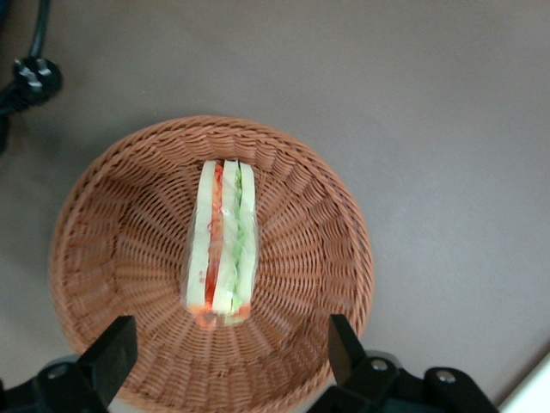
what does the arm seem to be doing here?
picking or placing a sandwich
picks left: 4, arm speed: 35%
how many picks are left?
4 picks
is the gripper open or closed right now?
open
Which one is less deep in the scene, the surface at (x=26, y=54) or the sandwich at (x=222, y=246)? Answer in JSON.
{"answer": "sandwich at (x=222, y=246)"}
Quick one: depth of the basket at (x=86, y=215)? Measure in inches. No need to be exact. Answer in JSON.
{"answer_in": 12}
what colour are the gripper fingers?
black
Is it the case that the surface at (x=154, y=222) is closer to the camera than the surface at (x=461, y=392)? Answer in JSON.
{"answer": false}
